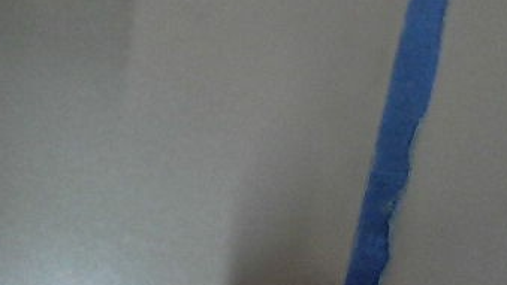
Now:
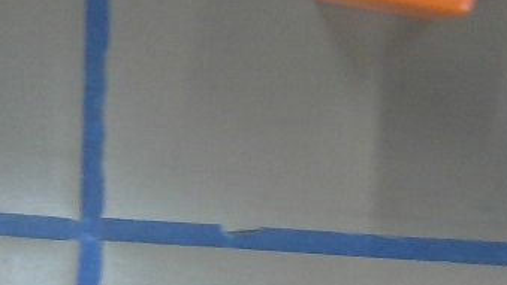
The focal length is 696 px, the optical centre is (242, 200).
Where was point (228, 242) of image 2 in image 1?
out of view
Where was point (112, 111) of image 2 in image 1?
[410, 222]
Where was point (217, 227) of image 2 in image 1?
out of view
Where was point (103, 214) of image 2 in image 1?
out of view
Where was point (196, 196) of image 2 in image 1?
out of view
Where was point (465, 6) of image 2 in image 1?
out of view
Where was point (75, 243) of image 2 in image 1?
out of view
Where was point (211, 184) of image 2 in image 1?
out of view
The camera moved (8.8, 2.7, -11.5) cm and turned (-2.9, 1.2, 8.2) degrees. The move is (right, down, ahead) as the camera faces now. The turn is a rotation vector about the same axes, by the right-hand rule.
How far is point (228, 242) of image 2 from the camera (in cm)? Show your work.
Same point in image 1: out of view, so can't triangulate
Depth ≈ 28.8 cm
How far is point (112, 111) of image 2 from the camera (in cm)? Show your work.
Same point in image 1: (410, 222)
Lens distortion: small
With the camera's turn undone = (410, 222) rotated by (2.9, -1.2, -8.2) degrees = (394, 164)
Parallax in x = 394 − 112 = 282 px
Pixels from centre = 394 − 242 = 152 px
Depth = (focal length × move right − pixels from centre × move ahead) / parallax = (696 × 8.8 − 152 × (-11.5)) / 282 = (6124.8 − (-1748)) / 282 = 7872.8 / 282 = 27.9 cm
